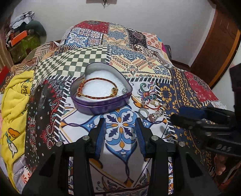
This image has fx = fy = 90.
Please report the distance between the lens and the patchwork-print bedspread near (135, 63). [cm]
22.4 cm
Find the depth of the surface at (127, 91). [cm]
15.9 cm
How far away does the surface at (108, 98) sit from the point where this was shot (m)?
0.143 m
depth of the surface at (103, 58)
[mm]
218 mm
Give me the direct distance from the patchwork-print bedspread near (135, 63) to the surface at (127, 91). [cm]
10.3 cm
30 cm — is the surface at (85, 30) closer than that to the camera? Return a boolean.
false
